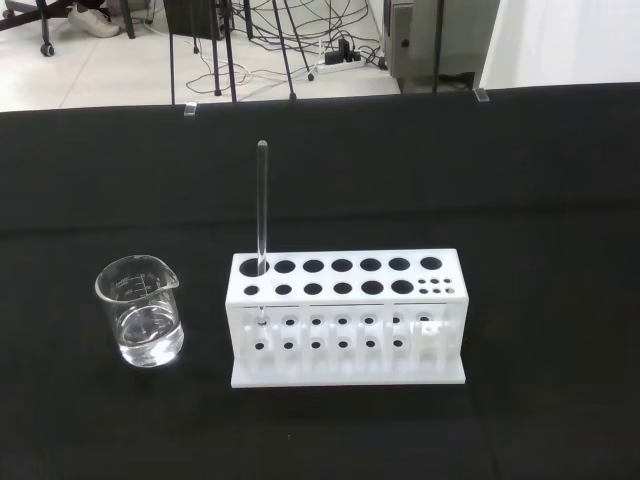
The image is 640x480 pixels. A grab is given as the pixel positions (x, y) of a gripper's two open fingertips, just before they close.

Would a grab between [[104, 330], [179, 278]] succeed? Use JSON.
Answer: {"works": true}

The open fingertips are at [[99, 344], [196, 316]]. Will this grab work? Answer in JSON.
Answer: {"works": false, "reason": "slips"}

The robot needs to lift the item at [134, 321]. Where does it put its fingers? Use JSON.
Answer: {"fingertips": [[94, 313], [186, 284]]}

